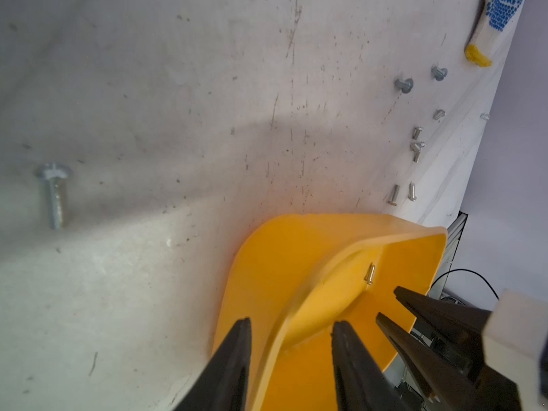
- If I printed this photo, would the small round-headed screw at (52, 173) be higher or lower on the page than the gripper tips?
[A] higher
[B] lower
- A
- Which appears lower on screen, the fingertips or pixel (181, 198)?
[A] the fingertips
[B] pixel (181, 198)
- A
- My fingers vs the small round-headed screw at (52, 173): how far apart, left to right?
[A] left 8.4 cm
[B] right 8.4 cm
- A
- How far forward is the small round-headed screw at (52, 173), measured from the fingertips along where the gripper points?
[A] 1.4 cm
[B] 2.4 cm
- A
